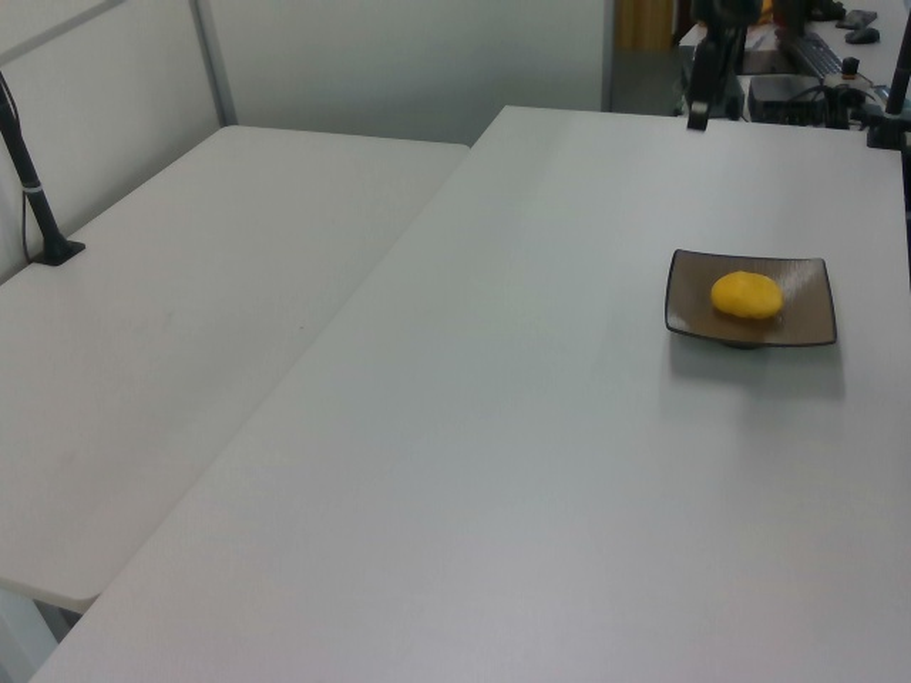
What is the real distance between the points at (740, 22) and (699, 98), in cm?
8.8
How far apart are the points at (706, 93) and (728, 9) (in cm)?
8.7
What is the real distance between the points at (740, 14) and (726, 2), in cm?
2.1
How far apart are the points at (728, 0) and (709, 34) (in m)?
0.04
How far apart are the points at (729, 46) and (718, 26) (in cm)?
3.5
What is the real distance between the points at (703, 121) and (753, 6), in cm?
12.9
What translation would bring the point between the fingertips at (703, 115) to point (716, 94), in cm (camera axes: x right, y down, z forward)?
2.2, -3.2, 2.3
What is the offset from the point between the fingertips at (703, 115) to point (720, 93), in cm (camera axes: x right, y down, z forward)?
2.6, -3.3, 2.0
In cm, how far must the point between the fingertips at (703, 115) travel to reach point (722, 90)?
4.8
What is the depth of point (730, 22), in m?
0.93
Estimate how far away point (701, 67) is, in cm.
93.5
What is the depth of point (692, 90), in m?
0.95
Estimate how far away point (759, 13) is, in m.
0.94
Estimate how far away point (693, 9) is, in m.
0.95
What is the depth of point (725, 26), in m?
0.93
